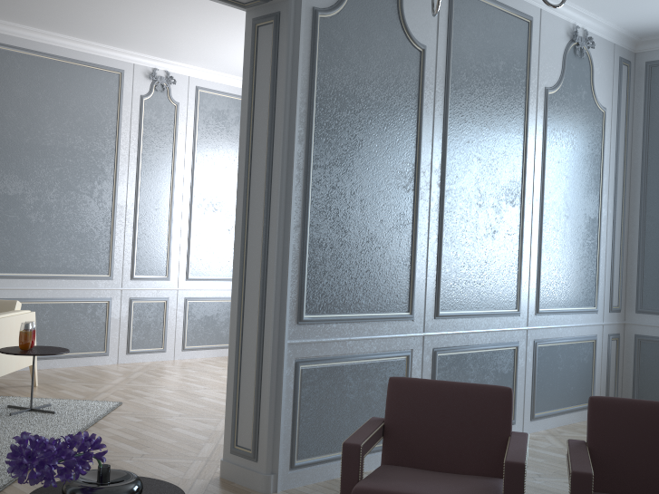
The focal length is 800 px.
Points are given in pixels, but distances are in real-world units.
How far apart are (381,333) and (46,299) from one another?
3637 millimetres

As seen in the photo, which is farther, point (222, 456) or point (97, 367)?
point (97, 367)

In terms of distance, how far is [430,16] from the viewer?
4.24 meters

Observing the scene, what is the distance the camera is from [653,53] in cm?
586

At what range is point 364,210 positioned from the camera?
3.92 m

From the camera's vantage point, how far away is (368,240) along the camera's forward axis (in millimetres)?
3948

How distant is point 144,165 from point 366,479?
521 cm

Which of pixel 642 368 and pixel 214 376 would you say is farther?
pixel 214 376

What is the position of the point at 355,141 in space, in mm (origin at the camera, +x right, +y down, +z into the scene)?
(126, -507, 3863)

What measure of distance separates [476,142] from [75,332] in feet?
12.9

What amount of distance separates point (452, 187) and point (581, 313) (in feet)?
5.47

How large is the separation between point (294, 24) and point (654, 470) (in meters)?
2.31

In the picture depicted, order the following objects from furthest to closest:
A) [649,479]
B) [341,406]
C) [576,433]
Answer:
[576,433]
[341,406]
[649,479]

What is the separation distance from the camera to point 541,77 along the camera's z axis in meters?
5.04

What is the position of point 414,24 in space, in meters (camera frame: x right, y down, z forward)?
(0.44, -1.16, 4.15)

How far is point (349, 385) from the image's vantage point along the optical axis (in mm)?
3881

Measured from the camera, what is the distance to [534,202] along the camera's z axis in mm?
5020

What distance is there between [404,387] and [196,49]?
4687 millimetres

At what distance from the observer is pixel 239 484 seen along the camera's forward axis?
3.65 metres

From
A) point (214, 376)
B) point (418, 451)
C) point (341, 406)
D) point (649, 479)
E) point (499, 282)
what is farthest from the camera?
point (214, 376)

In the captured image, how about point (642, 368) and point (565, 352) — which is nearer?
point (565, 352)

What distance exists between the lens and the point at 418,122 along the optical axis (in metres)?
4.19

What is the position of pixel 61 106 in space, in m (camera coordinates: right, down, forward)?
(-2.22, -1.17, 6.64)
